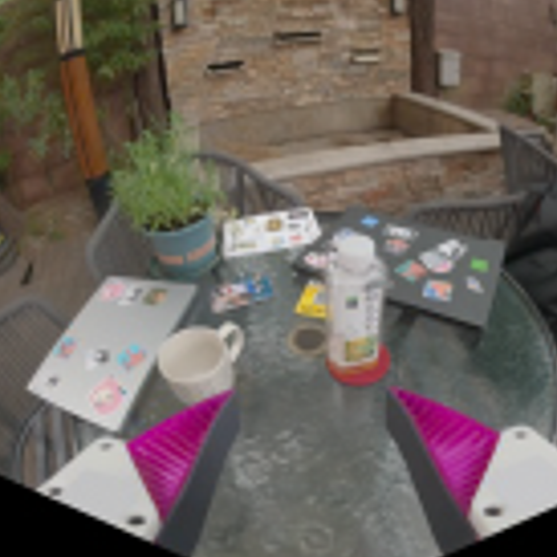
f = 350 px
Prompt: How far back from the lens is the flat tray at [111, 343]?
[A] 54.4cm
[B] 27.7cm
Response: A

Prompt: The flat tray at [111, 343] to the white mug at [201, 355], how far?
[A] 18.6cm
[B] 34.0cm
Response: A

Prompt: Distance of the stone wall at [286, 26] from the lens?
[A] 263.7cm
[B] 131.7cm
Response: A

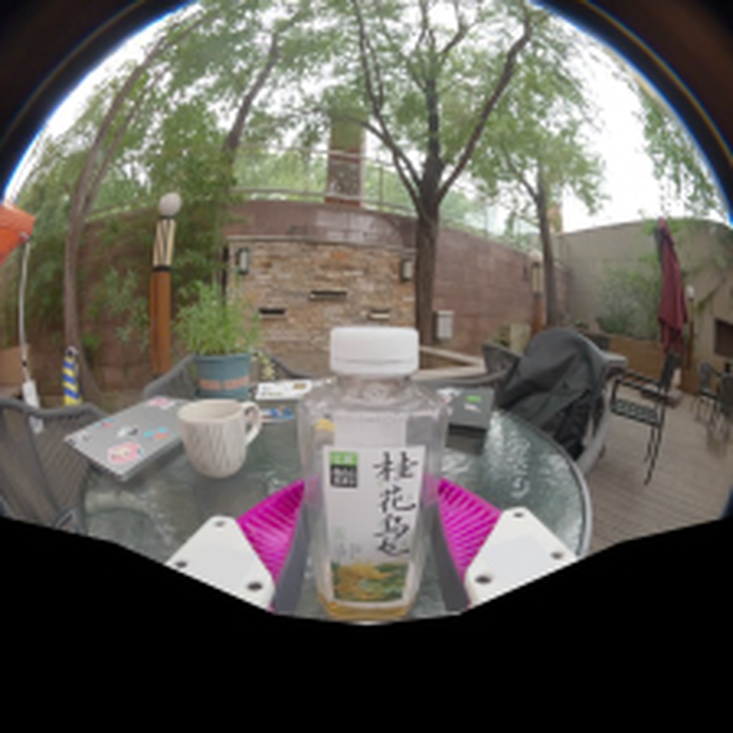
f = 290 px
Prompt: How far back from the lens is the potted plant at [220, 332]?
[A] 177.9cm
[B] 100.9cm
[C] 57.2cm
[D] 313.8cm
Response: C

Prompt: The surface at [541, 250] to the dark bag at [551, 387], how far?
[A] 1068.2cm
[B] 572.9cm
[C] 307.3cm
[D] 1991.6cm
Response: B

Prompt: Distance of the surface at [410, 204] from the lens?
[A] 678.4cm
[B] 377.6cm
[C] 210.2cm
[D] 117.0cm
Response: B

